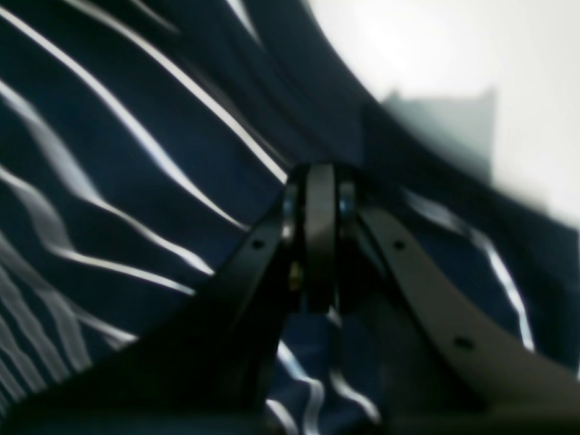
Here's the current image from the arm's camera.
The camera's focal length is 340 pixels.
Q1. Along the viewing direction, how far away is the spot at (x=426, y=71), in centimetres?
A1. 10.1 centimetres

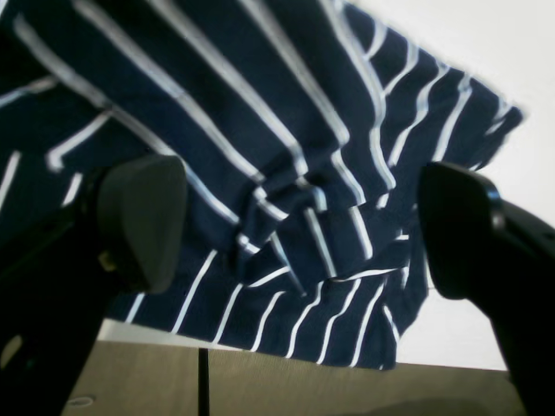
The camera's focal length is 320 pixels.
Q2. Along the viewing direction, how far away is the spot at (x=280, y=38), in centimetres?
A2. 17.1 centimetres

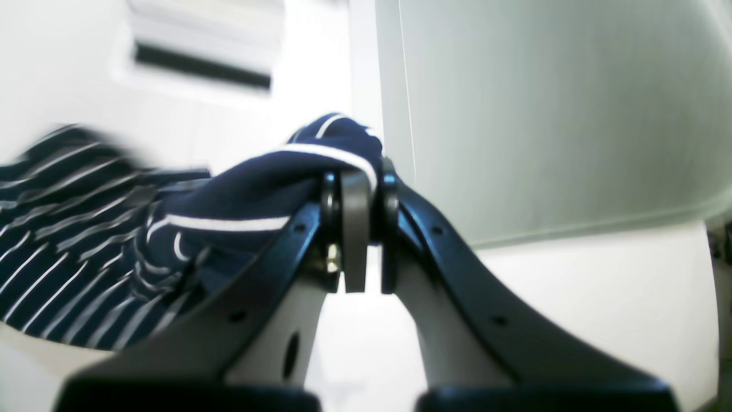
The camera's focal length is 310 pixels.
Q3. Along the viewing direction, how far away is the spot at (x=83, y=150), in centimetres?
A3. 39.2 centimetres

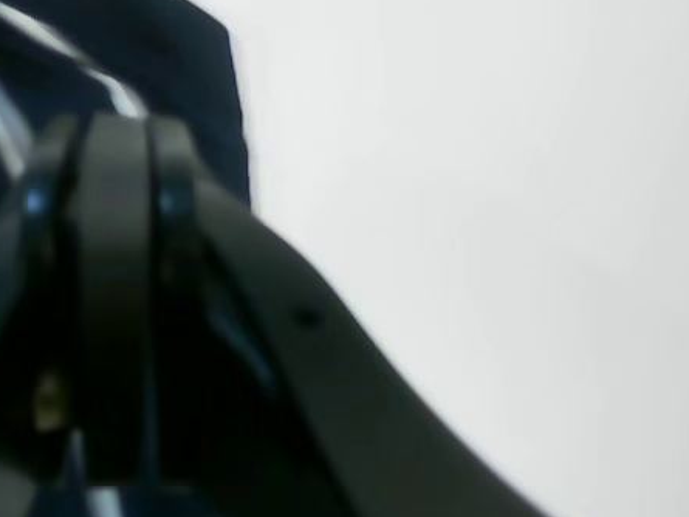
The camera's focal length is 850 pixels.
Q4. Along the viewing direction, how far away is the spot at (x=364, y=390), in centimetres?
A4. 7.6 centimetres

